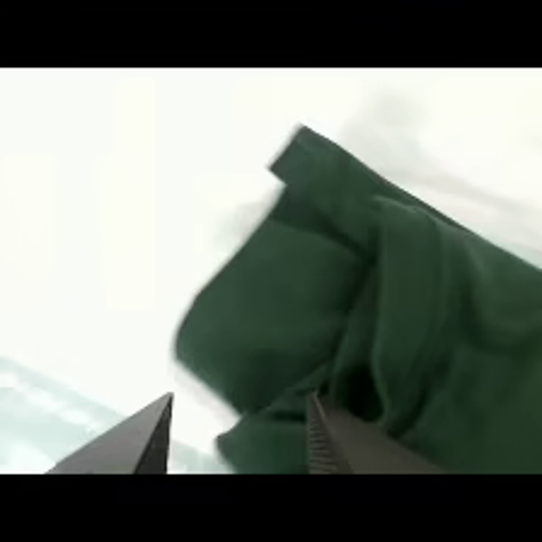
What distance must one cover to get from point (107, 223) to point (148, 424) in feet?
0.694

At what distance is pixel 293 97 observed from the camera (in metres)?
0.286

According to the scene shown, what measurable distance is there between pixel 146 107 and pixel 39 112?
90 millimetres

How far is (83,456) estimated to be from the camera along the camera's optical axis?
0.140 meters

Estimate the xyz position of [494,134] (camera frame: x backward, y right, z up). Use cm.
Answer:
(-24.0, 11.2, 7.2)

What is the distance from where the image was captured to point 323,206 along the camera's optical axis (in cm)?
25.8

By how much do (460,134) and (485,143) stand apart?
0.037ft

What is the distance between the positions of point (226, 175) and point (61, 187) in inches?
4.94

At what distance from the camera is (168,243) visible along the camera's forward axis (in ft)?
1.075

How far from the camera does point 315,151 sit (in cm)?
25.9

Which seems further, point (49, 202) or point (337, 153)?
point (49, 202)

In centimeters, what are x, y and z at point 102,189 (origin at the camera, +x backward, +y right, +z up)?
(-35.1, -8.4, 7.0)

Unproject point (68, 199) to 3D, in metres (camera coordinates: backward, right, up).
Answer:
(-0.365, -0.109, 0.067)

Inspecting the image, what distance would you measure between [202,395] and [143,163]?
0.143 metres

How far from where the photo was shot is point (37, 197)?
378 millimetres

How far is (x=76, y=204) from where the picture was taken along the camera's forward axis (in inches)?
14.24

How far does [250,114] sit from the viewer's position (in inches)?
11.76

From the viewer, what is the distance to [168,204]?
0.327m

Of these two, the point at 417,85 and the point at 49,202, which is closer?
the point at 417,85

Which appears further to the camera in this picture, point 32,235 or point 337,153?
point 32,235

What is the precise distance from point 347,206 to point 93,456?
16.4 cm
